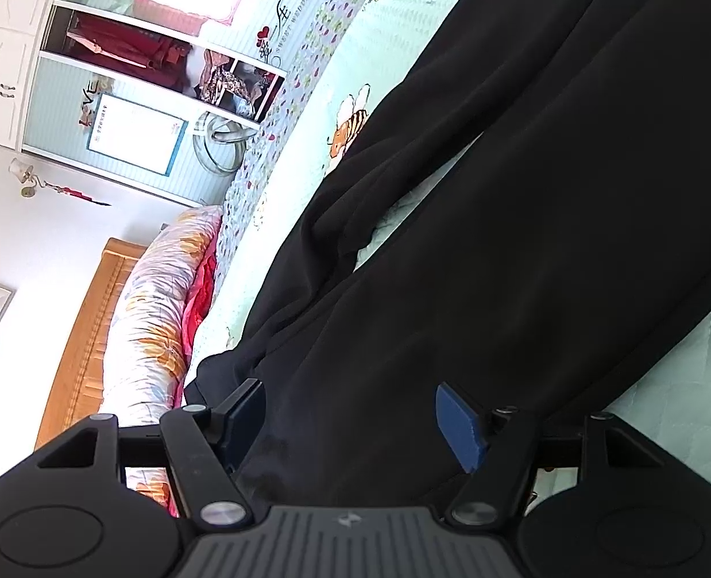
d_depth(the spot at pixel [337, 182], the spot at pixel [389, 408]): 0.2 m
the spot at pixel [301, 300] depth value: 0.5 m
estimated depth of the spot at pixel [194, 88]: 2.3 m
camera proximity the spot at pixel [228, 217] vs the spot at pixel [196, 159]: the spot at pixel [228, 217]
the spot at pixel [196, 159] distance from the spot at pixel [301, 300]: 2.4 m
